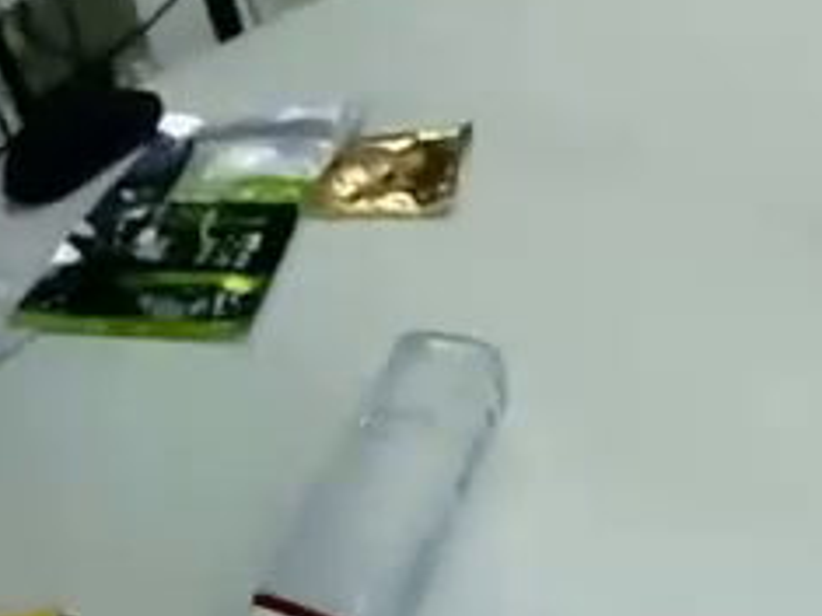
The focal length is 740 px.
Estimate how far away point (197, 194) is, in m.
0.315
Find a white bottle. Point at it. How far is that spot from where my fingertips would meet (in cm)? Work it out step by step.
Where the fingertips would meet: pixel (411, 599), depth ~ 12.8 cm
White bottle: pixel (355, 565), depth ~ 13.7 cm
Ahead = object depth - fingertip depth = 13.7 - 12.8 = 0.9 cm
Right of the fingertips ~ -1.0 cm
Down from the fingertips ~ -0.4 cm
Distance = sqrt(ahead**2 + right**2 + down**2) = sqrt(0.9**2 + (-1.0)**2 + (-0.4)**2) = 1.4 cm
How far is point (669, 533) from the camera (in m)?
0.155
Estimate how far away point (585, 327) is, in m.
0.211
